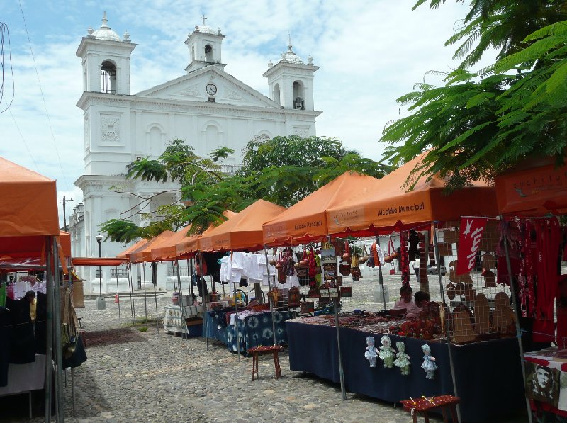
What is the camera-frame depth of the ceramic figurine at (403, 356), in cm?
659.0
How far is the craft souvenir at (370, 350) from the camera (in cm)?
705.5
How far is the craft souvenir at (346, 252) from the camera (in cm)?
968.8
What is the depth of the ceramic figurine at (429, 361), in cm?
618.0
